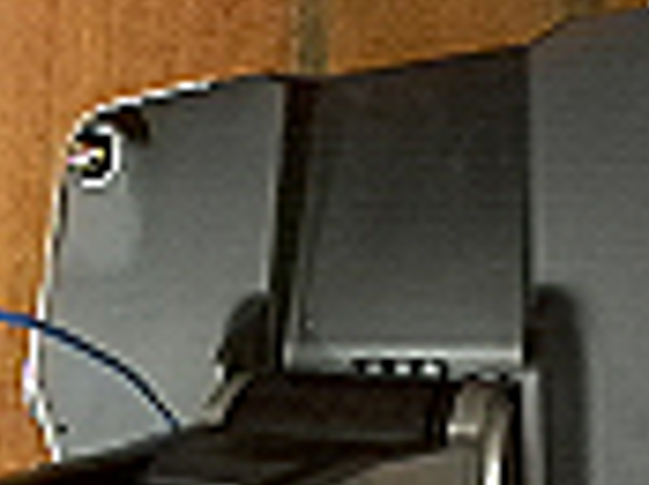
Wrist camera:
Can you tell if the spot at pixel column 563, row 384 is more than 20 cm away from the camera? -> Yes.
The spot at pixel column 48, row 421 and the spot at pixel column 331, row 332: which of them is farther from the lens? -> spot at pixel column 48, row 421
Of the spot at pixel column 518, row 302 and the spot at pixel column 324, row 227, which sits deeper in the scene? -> spot at pixel column 324, row 227
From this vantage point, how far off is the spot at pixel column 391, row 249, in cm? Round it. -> 49
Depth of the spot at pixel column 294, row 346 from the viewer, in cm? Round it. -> 50
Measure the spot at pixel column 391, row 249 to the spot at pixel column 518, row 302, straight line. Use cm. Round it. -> 10
